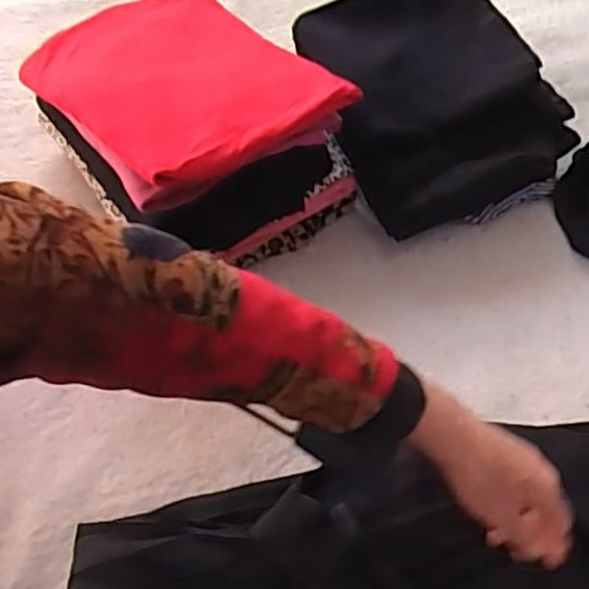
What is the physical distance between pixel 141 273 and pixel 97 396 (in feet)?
0.938

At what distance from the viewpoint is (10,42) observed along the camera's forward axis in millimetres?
841

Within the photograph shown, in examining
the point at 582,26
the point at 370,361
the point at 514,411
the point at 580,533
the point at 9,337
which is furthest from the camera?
the point at 582,26

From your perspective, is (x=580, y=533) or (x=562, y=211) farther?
(x=562, y=211)

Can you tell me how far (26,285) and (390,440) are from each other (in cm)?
22.8

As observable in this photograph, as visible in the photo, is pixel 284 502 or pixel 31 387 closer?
pixel 284 502

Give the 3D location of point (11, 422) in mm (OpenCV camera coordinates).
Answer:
(-237, 107, 609)

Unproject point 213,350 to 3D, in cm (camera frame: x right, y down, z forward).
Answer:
(-4.4, 3.0, 38.9)

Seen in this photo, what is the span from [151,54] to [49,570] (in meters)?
0.424

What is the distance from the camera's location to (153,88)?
58.4cm

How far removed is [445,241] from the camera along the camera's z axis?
2.213 feet

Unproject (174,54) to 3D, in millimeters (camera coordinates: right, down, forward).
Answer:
(-102, -205, 623)

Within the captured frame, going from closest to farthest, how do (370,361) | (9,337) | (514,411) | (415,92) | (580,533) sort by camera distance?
(9,337) < (370,361) < (580,533) < (514,411) < (415,92)

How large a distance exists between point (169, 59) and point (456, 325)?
33.4cm

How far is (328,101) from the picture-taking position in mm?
583

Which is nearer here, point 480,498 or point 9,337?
point 9,337

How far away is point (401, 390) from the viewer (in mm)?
439

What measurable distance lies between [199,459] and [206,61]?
33.2 cm

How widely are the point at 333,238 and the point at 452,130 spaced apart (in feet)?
0.478

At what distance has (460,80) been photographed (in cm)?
63.8

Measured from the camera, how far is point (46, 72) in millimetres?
622

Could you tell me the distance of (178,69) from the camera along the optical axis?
1.984 feet

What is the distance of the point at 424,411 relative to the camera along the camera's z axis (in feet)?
1.419
